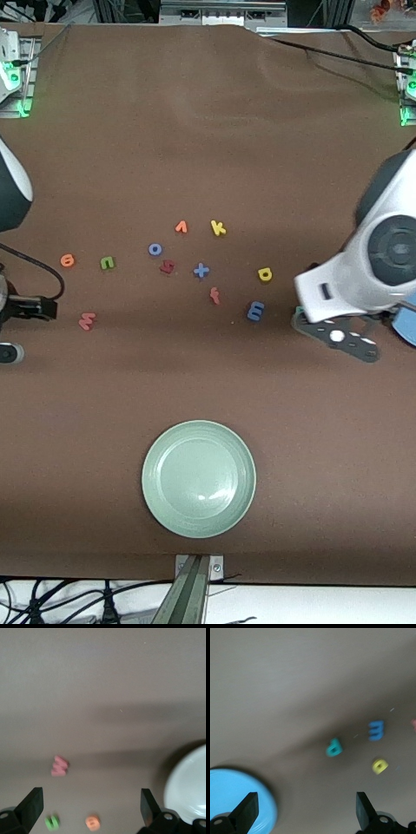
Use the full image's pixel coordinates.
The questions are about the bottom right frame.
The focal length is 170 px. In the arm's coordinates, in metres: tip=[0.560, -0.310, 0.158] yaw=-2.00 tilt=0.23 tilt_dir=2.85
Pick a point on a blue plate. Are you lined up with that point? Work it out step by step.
Blue plate: pixel (218, 795)
Spot straight below the gripper: (309, 736)
Offset right in the picture ≈ -0.199 m
Offset up in the picture ≈ -0.121 m
Picture right, in the arm's axes = (cos(yaw), sin(yaw)) = (cos(-2.00), sin(-2.00)) = (-0.416, -0.909)
Picture up, in the arm's axes = (-sin(yaw), cos(yaw)) = (0.909, -0.416)
Move = offset right × picture right + offset up × picture up = -0.199 × (-0.416, -0.909) + (-0.121) × (0.909, -0.416) = (-0.027, 0.231) m
Target = tip + move = (0.560, -0.310) + (-0.027, 0.231) = (0.533, -0.079) m
Distance to move = √((-0.027)² + 0.231²) = 0.233 m
Lined up (within 0.02 m)? 0.233 ≥ 0.02, so no
